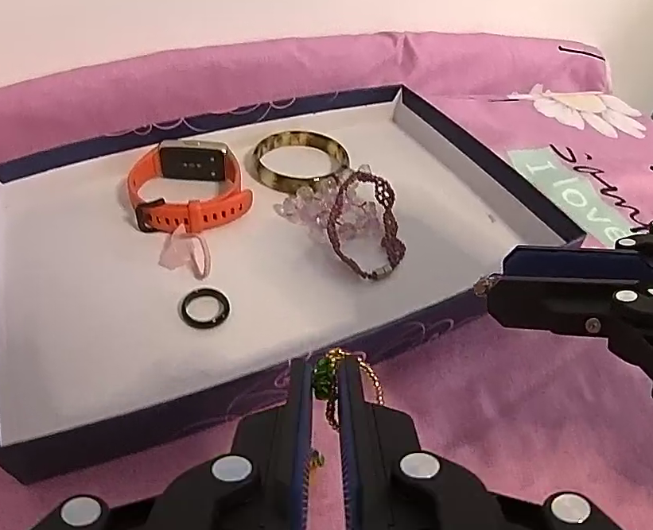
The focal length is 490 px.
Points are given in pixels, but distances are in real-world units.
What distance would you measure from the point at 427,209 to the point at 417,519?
0.793ft

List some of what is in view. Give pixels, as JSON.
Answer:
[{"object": "green bead", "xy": [322, 372]}, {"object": "black ring", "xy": [205, 308]}, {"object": "tortoiseshell bangle", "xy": [301, 157]}, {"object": "purple beaded bracelet", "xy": [368, 229]}, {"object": "orange watch", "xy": [189, 197]}]

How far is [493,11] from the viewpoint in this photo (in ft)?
1.488

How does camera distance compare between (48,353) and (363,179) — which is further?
(363,179)

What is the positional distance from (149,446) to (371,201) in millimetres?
178

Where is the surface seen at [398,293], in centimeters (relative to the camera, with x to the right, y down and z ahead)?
(3.6, 1.4, 24.3)

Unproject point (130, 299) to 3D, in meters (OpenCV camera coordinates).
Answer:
(-0.094, 0.017, 0.222)

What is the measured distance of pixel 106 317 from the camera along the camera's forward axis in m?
0.213

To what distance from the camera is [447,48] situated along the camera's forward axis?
0.440 metres

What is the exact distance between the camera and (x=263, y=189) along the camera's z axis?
0.291 metres

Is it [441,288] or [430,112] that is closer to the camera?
[441,288]

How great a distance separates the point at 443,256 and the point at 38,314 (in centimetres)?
21.5

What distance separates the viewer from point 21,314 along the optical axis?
20.6 centimetres

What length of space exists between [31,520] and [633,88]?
91.5 cm

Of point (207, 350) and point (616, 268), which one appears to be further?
point (207, 350)

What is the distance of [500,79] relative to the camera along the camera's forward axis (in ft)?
1.590

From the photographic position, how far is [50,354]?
0.634 feet

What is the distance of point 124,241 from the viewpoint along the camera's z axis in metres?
0.248
